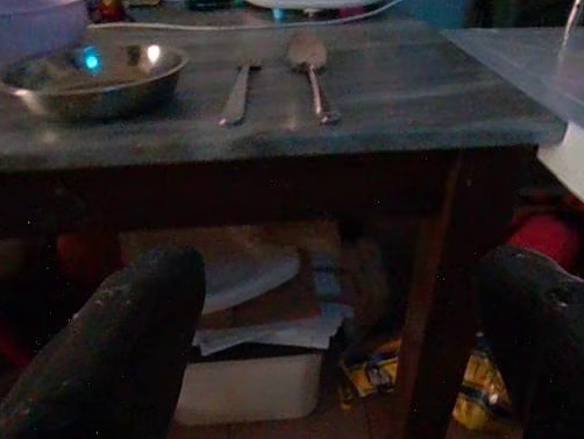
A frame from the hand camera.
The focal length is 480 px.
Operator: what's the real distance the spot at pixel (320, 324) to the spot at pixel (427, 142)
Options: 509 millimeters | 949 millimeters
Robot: 509 millimeters
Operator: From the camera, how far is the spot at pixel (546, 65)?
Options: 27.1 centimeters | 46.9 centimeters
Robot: 46.9 centimeters
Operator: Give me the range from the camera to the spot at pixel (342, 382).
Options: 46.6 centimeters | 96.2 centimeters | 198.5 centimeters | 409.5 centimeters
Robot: 96.2 centimeters
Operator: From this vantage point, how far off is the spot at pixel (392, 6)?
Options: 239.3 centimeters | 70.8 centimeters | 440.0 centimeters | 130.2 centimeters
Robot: 70.8 centimeters
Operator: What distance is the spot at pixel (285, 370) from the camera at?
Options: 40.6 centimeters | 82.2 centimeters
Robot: 82.2 centimeters
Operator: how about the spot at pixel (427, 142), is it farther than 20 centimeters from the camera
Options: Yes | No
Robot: Yes
